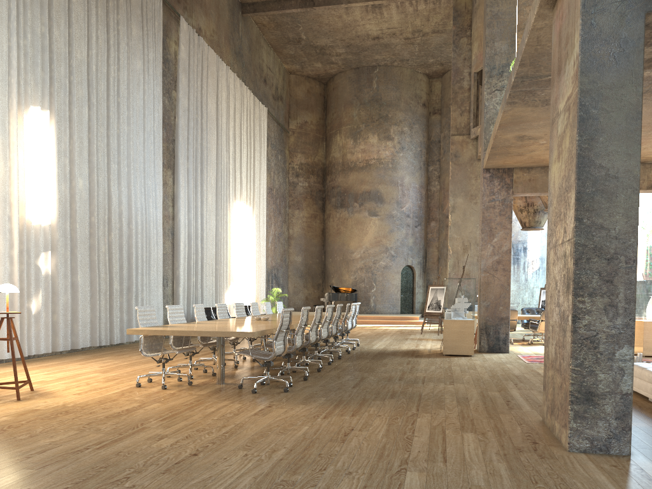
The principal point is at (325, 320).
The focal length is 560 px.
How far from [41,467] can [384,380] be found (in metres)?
4.90

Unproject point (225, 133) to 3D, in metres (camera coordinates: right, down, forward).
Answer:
(-3.27, -6.10, 18.26)

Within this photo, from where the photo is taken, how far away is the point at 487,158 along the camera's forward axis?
35.5 ft

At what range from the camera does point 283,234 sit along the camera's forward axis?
25705 millimetres

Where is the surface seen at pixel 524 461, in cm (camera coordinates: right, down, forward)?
(143, 102, 404)

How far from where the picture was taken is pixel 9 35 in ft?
30.2

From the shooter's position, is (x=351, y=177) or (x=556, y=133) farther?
(x=351, y=177)

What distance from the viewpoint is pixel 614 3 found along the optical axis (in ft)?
13.5

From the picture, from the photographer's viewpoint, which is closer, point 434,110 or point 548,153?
point 548,153

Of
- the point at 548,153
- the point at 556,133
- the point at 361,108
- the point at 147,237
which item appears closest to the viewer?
the point at 556,133

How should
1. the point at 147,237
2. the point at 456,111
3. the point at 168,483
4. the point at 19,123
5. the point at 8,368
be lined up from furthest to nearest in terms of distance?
the point at 456,111 → the point at 147,237 → the point at 19,123 → the point at 8,368 → the point at 168,483

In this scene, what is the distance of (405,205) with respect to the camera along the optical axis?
84.5 feet

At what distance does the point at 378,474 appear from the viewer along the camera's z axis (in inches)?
147

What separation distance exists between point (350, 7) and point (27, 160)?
48.7ft

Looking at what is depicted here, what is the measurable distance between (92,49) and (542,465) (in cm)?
1158

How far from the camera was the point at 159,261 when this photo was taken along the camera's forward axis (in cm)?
1415

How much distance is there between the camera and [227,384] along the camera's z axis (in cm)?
733

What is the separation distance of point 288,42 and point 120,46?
12.4 metres

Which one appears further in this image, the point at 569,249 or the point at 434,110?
the point at 434,110

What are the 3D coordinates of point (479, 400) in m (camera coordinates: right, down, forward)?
(1.74, 0.92, 6.37)

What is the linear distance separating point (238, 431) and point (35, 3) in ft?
30.1

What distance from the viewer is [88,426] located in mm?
4985

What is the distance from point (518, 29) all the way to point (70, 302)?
12.8m
